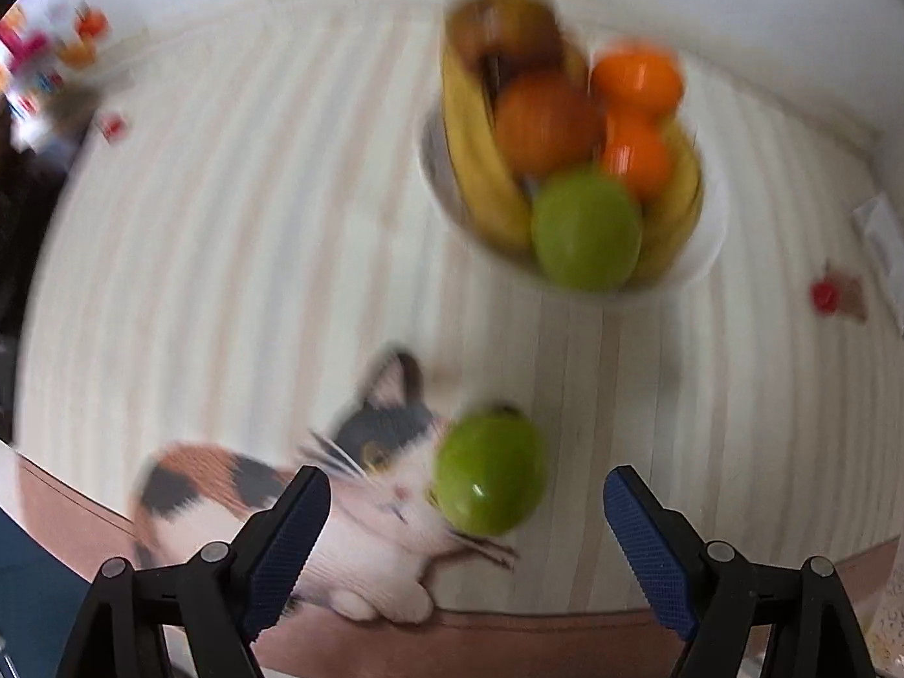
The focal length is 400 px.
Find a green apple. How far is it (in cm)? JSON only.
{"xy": [488, 471], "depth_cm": 16.7}
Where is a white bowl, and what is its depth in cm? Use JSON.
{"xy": [705, 243], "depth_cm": 20.7}
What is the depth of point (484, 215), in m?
0.197
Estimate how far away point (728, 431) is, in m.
0.219
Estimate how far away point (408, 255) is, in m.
0.230
